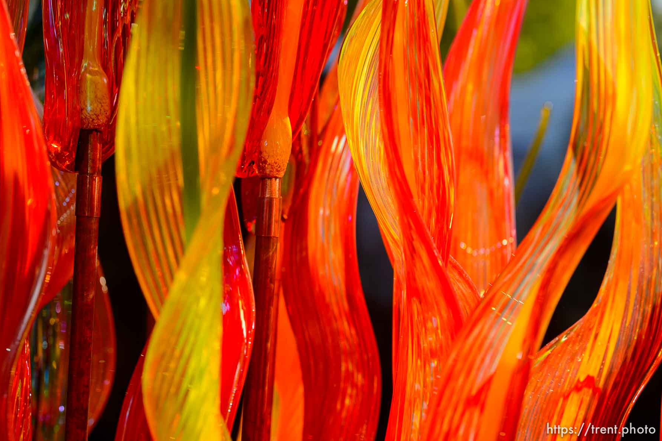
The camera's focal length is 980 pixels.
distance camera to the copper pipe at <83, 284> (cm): 82
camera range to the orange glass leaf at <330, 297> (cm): 94
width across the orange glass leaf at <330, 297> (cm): 7
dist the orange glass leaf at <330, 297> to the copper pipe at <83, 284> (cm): 24
